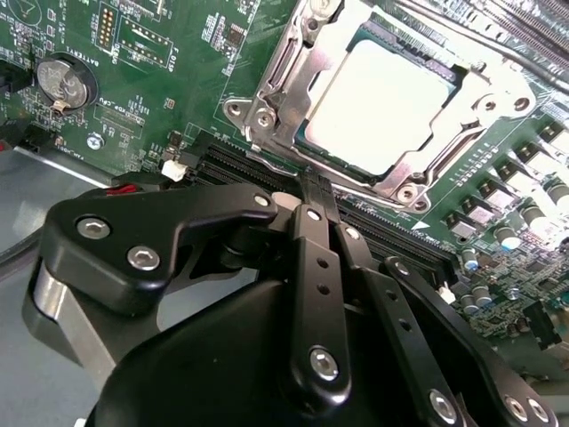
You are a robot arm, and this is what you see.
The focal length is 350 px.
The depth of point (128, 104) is 5.9 inches.
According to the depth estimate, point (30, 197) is 5.9 inches from the camera.
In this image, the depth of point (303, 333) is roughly 2.7 inches.
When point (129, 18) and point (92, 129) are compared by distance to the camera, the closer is point (129, 18).
